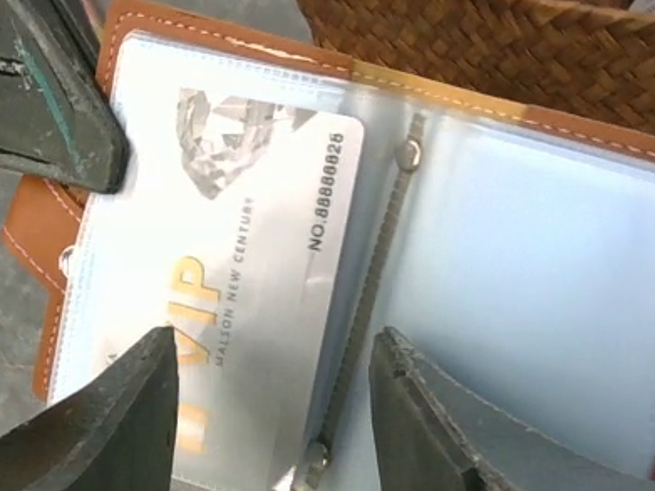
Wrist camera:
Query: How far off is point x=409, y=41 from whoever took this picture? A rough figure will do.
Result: 0.35 metres
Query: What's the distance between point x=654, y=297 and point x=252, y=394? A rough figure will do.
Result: 0.08 metres
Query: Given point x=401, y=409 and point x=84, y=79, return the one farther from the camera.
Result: Point x=84, y=79
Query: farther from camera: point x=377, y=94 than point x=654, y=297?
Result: Yes
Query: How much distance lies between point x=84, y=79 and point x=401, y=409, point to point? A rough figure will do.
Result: 0.11 metres
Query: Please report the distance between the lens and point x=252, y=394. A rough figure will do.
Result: 0.15 metres
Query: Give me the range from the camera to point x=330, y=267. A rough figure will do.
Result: 0.15 metres
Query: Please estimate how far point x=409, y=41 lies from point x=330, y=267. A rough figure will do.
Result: 0.23 metres
